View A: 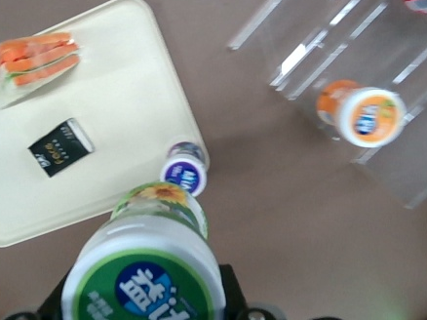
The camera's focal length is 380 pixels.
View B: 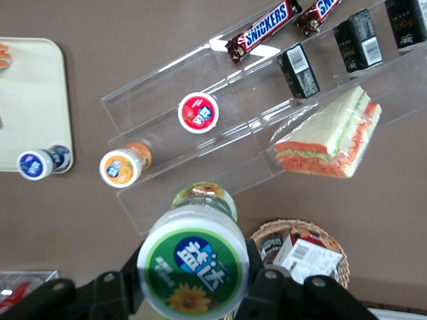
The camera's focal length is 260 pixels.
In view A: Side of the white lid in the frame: left.
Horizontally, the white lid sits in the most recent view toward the left.
